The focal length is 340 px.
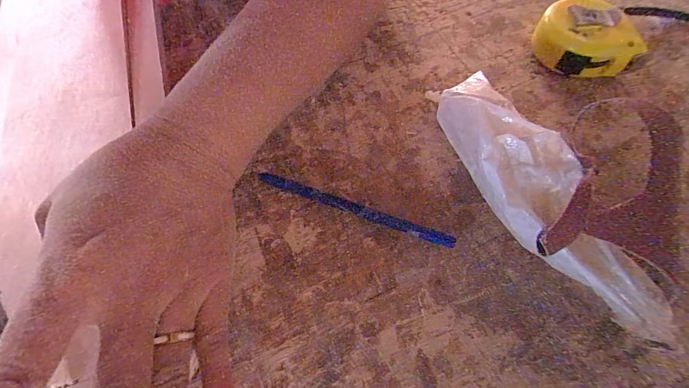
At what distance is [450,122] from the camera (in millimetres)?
229

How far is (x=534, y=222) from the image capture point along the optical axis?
6.82 inches

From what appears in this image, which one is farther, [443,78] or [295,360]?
[443,78]

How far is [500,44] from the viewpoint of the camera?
0.28 m

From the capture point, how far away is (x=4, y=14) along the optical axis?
32.7 centimetres

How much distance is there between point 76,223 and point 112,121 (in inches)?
5.13

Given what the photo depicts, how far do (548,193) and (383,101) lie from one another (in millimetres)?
137

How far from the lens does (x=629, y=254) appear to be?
0.15 meters

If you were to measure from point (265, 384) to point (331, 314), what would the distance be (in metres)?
0.05

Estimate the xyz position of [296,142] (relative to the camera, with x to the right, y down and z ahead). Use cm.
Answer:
(-3.6, -3.8, 25.1)

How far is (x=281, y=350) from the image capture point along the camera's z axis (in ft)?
0.63

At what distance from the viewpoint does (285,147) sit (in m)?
0.25

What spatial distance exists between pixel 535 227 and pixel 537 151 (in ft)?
0.14

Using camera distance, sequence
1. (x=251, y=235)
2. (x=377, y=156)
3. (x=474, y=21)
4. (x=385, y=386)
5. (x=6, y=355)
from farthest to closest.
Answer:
(x=474, y=21)
(x=377, y=156)
(x=251, y=235)
(x=385, y=386)
(x=6, y=355)

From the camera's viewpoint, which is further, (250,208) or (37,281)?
(250,208)

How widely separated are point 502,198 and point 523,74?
135 millimetres

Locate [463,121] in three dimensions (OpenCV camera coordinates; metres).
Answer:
(0.076, -0.047, 0.215)

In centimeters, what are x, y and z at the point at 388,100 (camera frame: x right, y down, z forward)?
(3.5, -7.5, 26.8)

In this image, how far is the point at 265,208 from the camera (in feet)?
0.75

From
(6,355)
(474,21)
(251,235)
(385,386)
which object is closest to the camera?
(6,355)

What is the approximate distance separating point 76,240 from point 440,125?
8.70 inches

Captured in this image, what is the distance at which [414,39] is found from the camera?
292 millimetres

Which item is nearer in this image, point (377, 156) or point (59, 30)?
point (377, 156)
